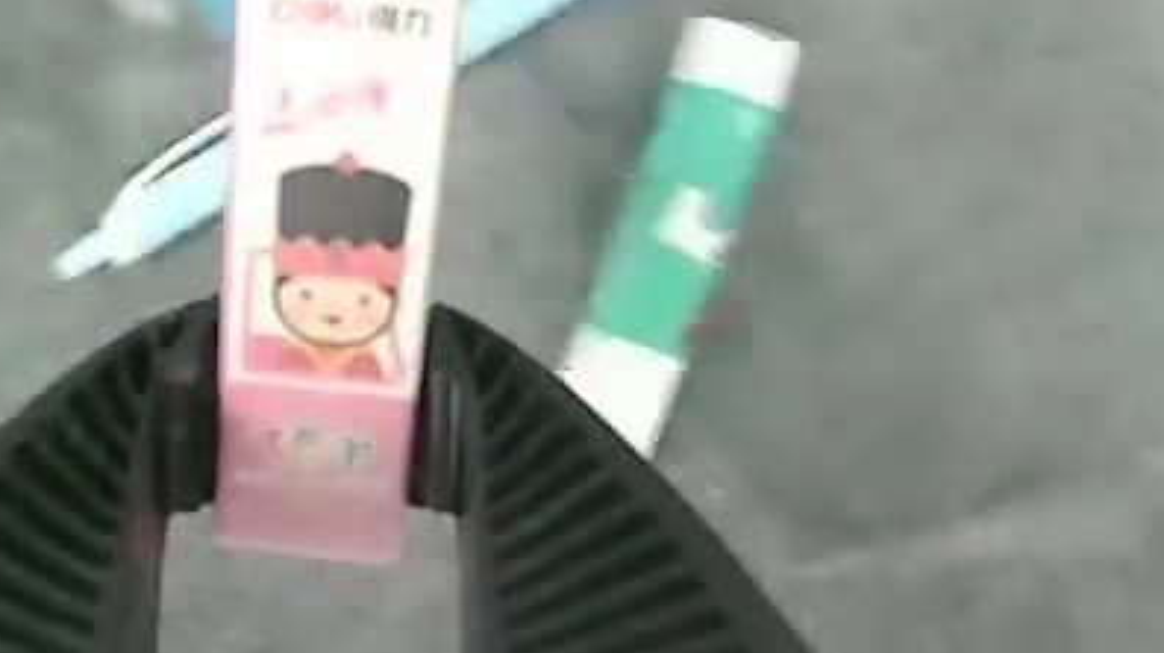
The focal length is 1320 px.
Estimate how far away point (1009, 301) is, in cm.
25.9
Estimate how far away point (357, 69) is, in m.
0.108
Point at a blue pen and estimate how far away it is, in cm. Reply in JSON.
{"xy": [177, 192], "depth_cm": 23.7}
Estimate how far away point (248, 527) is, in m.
0.127
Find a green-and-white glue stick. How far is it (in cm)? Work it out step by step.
Position in the image: (733, 69)
Edges: (620, 211), (725, 250)
Apparent size = √((725 - 620)² + (250 - 211)²) = 112 px
Physical size ≈ 2.0 cm
Depth = focal length × physical size / apparent size = 1320 × 2.0 / 112 = 23.6 cm
